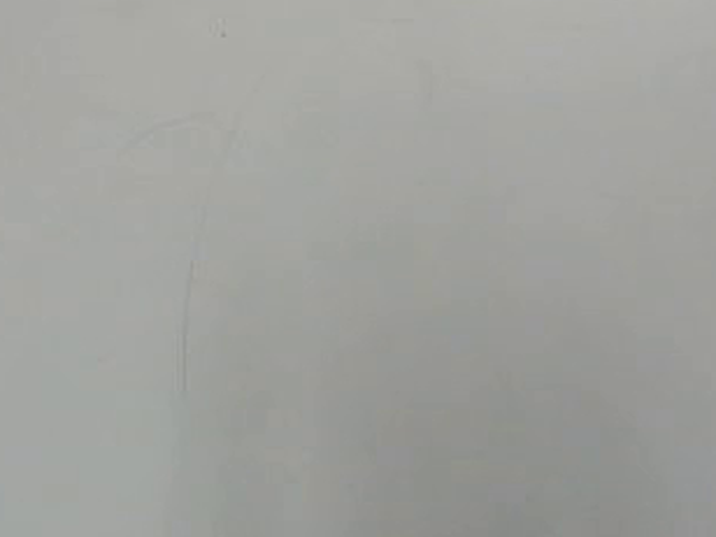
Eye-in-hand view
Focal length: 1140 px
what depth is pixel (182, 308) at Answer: 42.1 centimetres
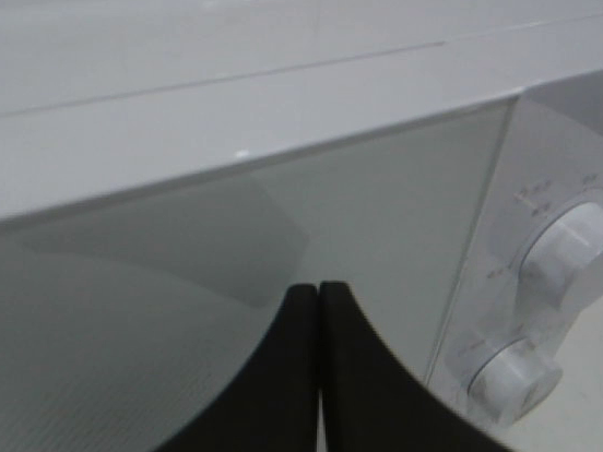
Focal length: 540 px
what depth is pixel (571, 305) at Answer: 18.8 centimetres
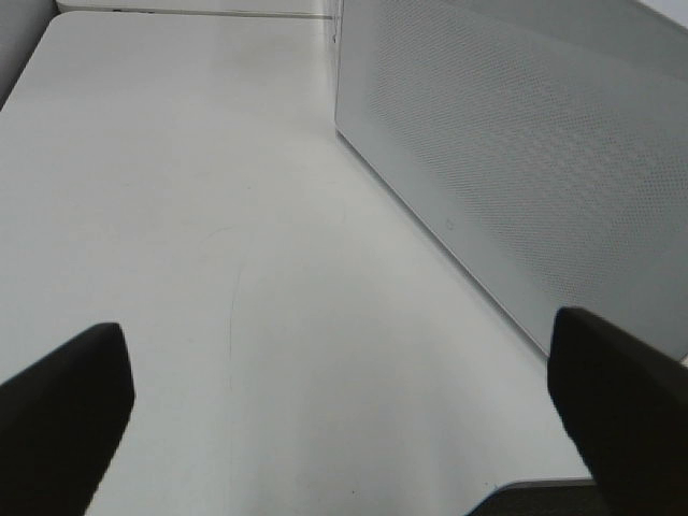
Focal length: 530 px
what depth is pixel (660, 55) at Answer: 24.0 centimetres
